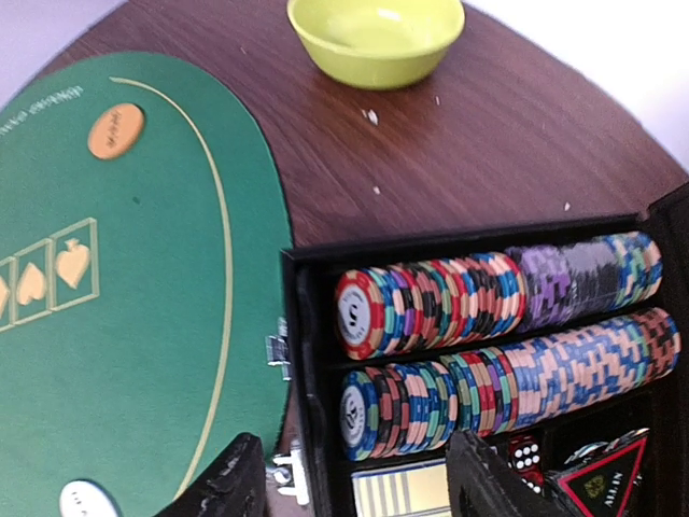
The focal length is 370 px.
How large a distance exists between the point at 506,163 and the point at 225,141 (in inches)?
7.11

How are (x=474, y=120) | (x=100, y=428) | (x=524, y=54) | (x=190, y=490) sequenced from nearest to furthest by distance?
(x=190, y=490), (x=100, y=428), (x=474, y=120), (x=524, y=54)

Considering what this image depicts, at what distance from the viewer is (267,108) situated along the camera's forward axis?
0.756 ft

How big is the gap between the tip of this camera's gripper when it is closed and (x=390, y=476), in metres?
0.061

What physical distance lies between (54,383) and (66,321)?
42 millimetres

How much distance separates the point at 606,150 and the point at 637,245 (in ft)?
0.354

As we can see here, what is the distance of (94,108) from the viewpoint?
240 millimetres

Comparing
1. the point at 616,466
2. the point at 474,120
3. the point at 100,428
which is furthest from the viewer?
the point at 474,120

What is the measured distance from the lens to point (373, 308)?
0.486 feet

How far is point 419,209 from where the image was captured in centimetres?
20.4

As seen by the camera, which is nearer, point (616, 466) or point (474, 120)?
point (616, 466)

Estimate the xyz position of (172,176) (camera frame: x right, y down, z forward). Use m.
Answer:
(-0.114, -0.051, 0.213)

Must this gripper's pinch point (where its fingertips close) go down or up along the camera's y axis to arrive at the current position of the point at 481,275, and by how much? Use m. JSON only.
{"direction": "up", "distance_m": 0.046}

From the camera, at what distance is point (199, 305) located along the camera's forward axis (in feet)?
0.611

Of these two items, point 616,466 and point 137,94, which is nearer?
point 616,466

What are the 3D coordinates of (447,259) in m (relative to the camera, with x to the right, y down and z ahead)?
(0.045, 0.002, 0.165)

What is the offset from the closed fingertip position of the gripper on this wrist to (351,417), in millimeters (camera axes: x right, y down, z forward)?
(-1, 13, 51)

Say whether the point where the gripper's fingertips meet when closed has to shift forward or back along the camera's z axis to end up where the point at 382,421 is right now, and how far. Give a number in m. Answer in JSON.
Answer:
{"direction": "forward", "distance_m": 0.038}

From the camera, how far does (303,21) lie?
0.676ft

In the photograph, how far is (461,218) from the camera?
202 mm

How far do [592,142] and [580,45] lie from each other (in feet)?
0.326

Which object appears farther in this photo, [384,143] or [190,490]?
[384,143]

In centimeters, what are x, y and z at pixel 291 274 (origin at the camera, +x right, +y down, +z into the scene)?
(-2.5, 0.8, 15.9)

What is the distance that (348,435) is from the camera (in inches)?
5.64

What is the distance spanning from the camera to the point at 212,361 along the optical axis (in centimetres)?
17.7

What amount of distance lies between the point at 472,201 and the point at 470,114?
0.068 metres

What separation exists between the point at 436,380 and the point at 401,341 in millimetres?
22
